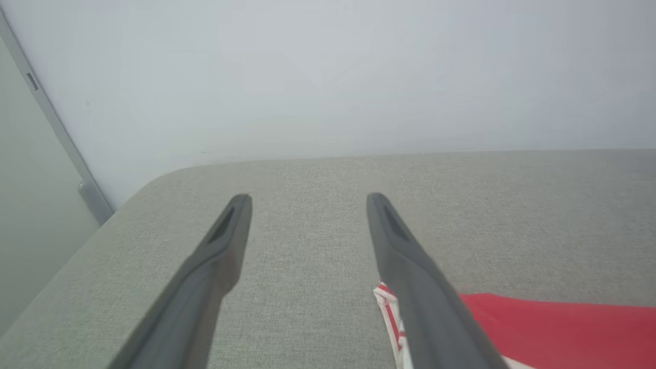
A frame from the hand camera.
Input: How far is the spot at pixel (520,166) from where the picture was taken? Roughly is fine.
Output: 423 mm
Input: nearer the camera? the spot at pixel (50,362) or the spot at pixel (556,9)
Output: the spot at pixel (50,362)
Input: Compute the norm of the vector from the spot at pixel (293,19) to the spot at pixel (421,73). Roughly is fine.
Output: 268 mm
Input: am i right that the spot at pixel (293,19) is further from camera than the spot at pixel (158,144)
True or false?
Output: false
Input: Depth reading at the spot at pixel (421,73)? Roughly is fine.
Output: 574 mm
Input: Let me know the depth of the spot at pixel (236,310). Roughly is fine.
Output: 261 mm
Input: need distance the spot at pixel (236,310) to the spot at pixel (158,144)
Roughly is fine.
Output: 611 mm
